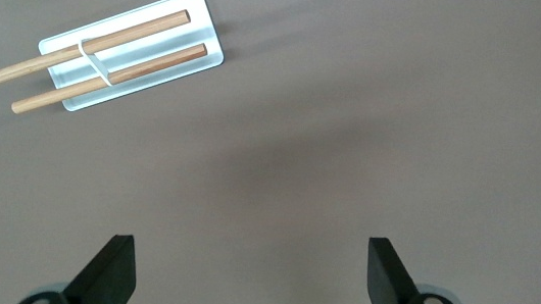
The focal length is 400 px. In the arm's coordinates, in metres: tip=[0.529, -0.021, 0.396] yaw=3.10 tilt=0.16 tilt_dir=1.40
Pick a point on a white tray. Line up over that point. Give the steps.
White tray: at (198, 32)
Spot straight below the gripper: (276, 70)
Offset right in the picture ≈ -0.105 m
Offset up in the picture ≈ 0.056 m
Picture right, in the arm's axes = (cos(yaw), sin(yaw)) = (cos(3.10), sin(3.10)) = (-0.999, 0.042)
Picture up, in the arm's axes = (-sin(yaw), cos(yaw)) = (-0.042, -0.999)
Move = offset right * picture right + offset up * picture up = -0.105 * (-0.999, 0.042) + 0.056 * (-0.042, -0.999) = (0.103, -0.060) m
New position = tip + move = (0.529, -0.021) + (0.103, -0.060) = (0.632, -0.081) m
Distance to move = sqrt(0.103^2 + (-0.060)^2) = 0.119 m
Lined up already (within 0.02 m)? 0.119 >= 0.02, so no
